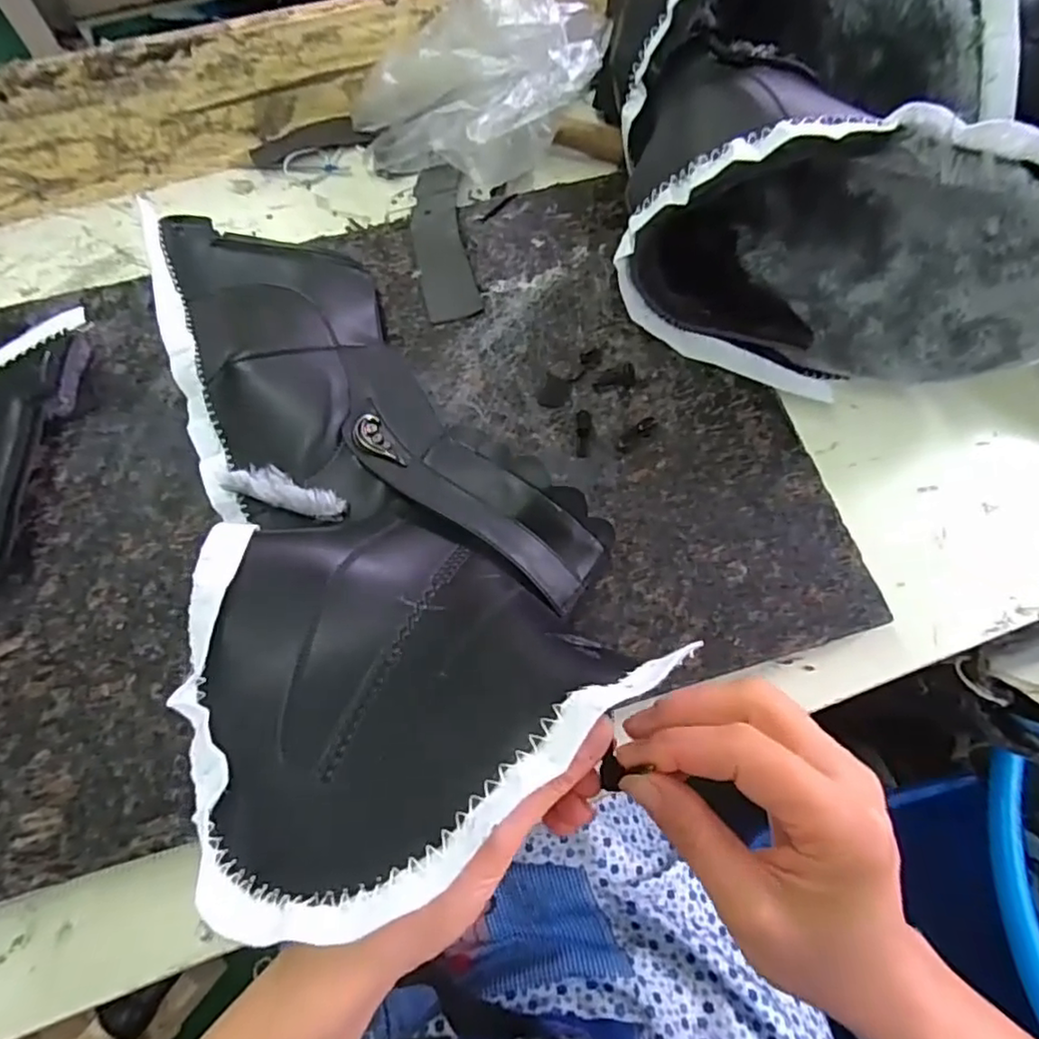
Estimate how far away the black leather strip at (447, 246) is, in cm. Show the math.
Opposite edges: (429, 168), (456, 320)
Actual size ~ 10.5 cm
Apparent size = sqrt((456 - 429)**2 + (320 - 168)**2) = 154 px
Focal length ~ 620 px
Distance = focal length * actual size / apparent size = 620 * 10.5 / 154 = 42.3 cm
